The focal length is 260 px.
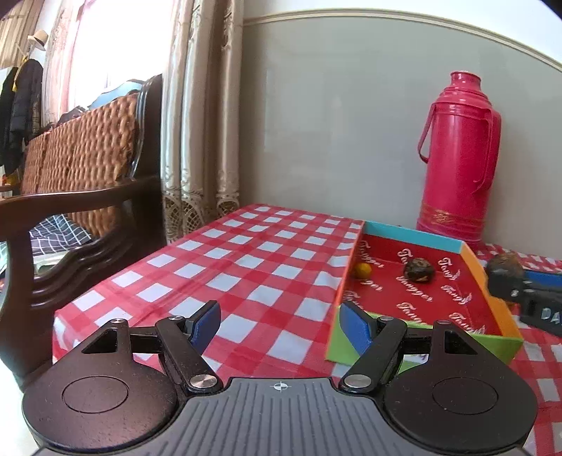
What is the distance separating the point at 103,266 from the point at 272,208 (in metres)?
0.47

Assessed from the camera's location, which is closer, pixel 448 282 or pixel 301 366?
pixel 301 366

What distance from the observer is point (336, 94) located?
549 millimetres

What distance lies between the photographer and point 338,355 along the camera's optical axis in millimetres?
192

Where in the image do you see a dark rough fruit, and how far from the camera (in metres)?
(418,270), 0.315 metres

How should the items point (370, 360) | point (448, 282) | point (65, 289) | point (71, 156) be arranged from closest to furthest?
1. point (370, 360)
2. point (448, 282)
3. point (65, 289)
4. point (71, 156)

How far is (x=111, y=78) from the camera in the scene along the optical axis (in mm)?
906

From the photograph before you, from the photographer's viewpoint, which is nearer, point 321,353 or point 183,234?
point 321,353

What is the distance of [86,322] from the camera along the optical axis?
0.673ft

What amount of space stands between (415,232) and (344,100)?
1.242 ft

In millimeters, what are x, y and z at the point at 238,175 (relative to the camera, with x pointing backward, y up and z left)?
(-664, 172, 110)

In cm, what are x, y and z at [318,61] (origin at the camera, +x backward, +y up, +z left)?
(-53.4, 44.8, -9.4)

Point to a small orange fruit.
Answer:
(361, 270)

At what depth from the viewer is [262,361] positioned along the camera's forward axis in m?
0.20

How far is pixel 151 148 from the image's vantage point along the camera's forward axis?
2.138ft

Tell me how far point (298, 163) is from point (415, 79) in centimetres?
36.9

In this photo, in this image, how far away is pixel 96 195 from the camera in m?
0.49

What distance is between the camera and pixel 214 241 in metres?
0.42

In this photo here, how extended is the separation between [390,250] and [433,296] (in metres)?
0.11
